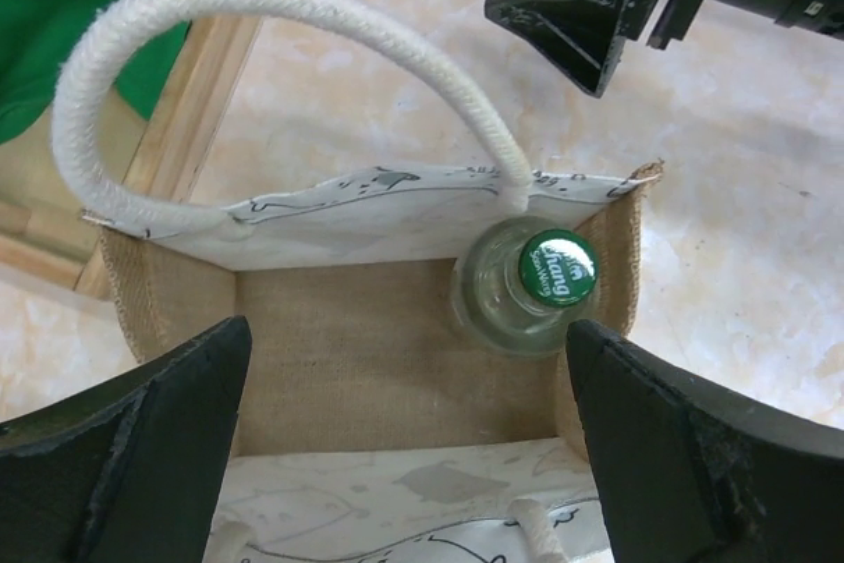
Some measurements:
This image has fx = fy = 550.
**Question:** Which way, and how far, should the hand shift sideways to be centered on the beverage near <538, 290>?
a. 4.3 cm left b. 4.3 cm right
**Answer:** b

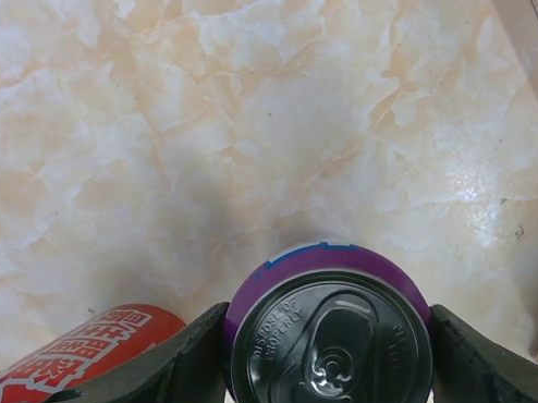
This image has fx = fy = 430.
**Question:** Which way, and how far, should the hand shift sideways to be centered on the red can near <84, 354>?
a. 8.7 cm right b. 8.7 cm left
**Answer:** b

